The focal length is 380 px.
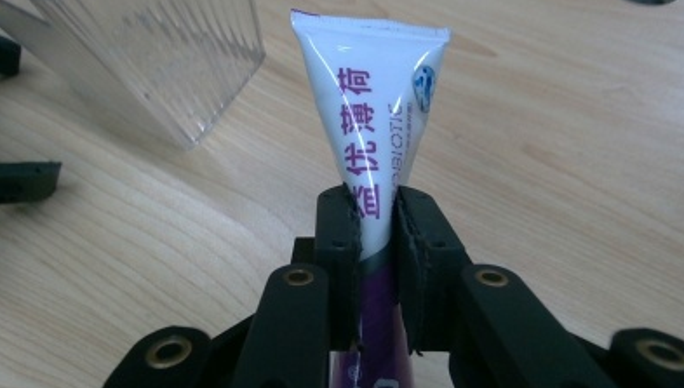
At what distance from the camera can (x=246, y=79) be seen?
0.732 feet

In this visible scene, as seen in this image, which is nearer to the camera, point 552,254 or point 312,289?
point 312,289

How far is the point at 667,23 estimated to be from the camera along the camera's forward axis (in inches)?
9.16

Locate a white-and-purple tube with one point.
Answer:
(375, 133)

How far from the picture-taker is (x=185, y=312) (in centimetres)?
17.7

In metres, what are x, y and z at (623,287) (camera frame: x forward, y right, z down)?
(0.176, 0.131, 0.044)

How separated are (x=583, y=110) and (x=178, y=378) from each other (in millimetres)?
237

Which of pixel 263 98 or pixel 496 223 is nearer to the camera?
pixel 496 223

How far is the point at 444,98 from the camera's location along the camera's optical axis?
0.218m

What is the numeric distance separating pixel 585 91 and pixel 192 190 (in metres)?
0.228

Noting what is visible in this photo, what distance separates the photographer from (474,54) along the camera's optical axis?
0.229m

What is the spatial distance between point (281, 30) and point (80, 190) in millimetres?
151

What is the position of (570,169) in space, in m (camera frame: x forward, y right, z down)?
(0.199, 0.120, -0.013)

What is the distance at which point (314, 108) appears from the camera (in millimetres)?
218

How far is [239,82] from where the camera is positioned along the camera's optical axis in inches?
8.56

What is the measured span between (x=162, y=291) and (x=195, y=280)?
1.6cm

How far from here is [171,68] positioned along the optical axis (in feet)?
0.540

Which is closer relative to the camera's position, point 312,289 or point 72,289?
point 312,289
